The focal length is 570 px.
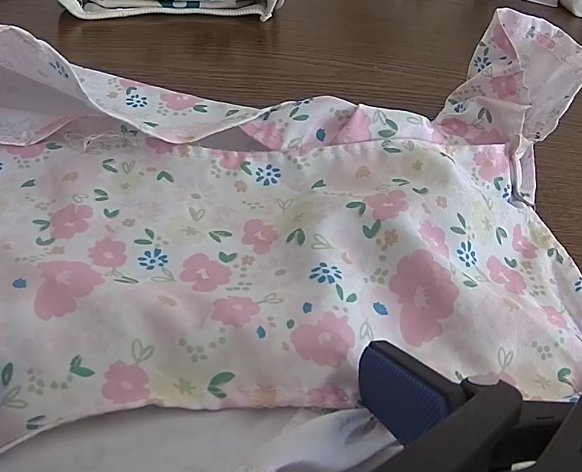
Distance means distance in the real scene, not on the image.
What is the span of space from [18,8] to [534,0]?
0.53 m

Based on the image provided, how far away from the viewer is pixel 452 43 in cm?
40.5

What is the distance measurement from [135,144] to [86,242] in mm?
62

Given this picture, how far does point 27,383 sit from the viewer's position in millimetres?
141

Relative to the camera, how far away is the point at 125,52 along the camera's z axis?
0.32 m

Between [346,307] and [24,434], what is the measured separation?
9.9 centimetres

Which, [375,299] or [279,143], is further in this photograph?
[279,143]

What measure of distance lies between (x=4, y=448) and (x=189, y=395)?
5.1 centimetres

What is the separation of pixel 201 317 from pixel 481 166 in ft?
0.44

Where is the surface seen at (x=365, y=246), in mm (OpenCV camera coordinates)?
(25, 4, 191)

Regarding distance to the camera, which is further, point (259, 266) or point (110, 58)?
point (110, 58)

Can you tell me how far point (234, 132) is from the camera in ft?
0.76

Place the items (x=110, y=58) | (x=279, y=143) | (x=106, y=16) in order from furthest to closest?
1. (x=106, y=16)
2. (x=110, y=58)
3. (x=279, y=143)

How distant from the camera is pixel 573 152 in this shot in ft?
0.98

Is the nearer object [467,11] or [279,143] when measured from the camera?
[279,143]

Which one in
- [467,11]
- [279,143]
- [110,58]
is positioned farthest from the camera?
[467,11]

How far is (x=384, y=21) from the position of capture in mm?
419

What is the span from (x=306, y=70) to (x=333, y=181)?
0.13 meters

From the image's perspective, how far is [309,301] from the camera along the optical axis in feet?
0.57

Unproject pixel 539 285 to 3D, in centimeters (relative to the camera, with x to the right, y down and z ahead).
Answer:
(9.4, 1.9, 20.1)

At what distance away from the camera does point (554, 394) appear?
163 millimetres

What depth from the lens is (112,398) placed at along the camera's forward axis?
14.4cm

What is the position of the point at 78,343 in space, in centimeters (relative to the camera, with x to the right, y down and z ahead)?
(-5.9, 3.1, 15.2)
